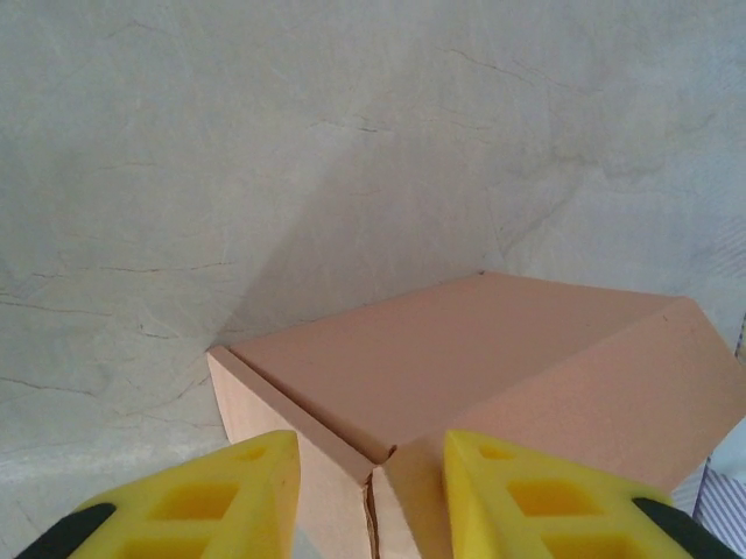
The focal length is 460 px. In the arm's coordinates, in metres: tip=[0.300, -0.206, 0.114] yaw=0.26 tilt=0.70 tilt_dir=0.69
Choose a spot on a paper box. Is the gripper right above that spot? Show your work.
Paper box: at (620, 383)
Spot straight below the gripper: (370, 453)
Offset right in the picture ≈ 0.082 m
Offset up in the picture ≈ -0.003 m
Picture right, in the arm's axes = (cos(yaw), sin(yaw)) = (cos(0.26), sin(0.26)) = (0.966, 0.257)
Picture up, in the arm's axes = (-sin(yaw), cos(yaw)) = (-0.257, 0.966)
Move = offset right × picture right + offset up × picture up = 0.082 × (0.966, 0.257) + (-0.003) × (-0.257, 0.966) = (0.080, 0.018) m
New position = tip + move = (0.300, -0.206) + (0.080, 0.018) = (0.380, -0.188) m
Distance to move = √(0.080² + 0.018²) = 0.082 m
Lined up (within 0.02 m)? 0.082 ≥ 0.02, so no
